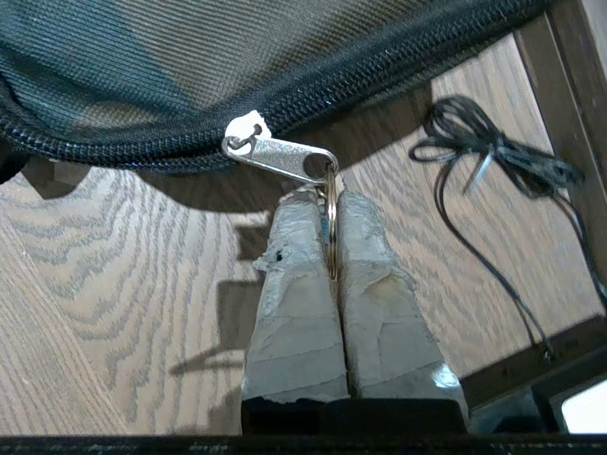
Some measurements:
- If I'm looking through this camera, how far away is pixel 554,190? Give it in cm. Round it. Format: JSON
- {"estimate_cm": 29}
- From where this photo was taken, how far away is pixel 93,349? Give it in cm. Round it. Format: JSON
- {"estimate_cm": 28}
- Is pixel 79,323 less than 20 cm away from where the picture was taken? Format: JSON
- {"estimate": false}
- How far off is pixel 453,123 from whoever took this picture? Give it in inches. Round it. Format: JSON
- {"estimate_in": 11}
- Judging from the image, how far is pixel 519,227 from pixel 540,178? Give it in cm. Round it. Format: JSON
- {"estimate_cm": 4}
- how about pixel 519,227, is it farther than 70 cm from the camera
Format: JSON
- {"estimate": false}
